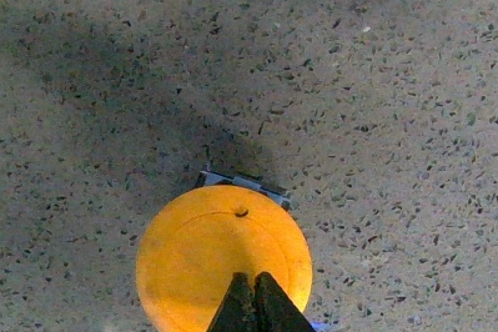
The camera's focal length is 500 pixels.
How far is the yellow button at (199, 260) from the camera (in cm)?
10.3
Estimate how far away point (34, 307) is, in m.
0.18
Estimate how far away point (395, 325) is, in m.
0.17
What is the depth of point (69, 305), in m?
0.18
